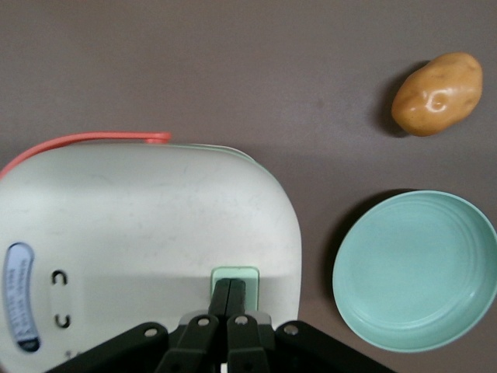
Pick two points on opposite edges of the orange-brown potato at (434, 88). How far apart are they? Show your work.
Physical size ~ 6.4 cm
Edge pixels: (421, 68), (457, 122)
Apparent size = sqrt((457 - 421)**2 + (122 - 68)**2) = 65 px
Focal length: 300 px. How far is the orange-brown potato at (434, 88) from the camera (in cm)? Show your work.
Depth = focal length * physical size / apparent size = 300 * 6.4 / 65 = 29.5 cm
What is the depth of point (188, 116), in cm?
32.7
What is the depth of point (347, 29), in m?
0.317
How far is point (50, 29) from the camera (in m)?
0.308
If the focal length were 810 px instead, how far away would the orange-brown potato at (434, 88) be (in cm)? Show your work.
Depth = focal length * physical size / apparent size = 810 * 6.4 / 65 = 79.8 cm
